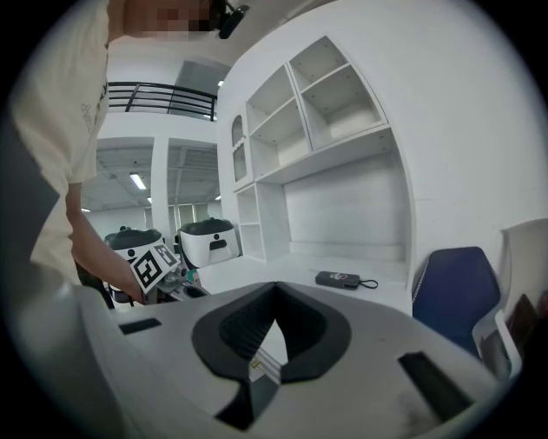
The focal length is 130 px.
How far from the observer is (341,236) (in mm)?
674

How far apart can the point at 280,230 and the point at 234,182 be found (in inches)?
20.02

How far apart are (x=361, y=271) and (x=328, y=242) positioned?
27.8 centimetres

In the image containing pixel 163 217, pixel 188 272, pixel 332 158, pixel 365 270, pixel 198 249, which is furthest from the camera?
pixel 163 217

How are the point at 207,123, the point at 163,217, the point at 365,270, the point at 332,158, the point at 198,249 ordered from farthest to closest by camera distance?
the point at 207,123 > the point at 163,217 > the point at 198,249 > the point at 332,158 > the point at 365,270

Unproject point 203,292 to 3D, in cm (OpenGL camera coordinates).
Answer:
(-15.9, -16.7, -25.5)

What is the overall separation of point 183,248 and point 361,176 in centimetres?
150.8

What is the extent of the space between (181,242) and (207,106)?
2.69 m

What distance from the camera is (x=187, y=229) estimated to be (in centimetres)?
112.1

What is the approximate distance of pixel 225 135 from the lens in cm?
163.2

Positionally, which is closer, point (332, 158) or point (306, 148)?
point (332, 158)

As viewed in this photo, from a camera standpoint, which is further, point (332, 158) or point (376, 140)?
point (332, 158)

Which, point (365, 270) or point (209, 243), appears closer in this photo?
point (365, 270)

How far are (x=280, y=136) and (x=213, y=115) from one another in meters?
2.29

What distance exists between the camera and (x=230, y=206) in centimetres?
168.7

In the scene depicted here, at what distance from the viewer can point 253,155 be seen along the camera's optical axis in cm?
78.1

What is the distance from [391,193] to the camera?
0.47m

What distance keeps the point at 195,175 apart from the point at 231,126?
10.239 ft

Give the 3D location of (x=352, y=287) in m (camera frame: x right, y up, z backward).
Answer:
(0.267, -0.234, -0.381)

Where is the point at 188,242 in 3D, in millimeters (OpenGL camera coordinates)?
(-779, -219, -1067)

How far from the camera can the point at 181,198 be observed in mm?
4471

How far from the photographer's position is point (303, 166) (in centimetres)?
61.0

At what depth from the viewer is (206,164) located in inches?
117.43
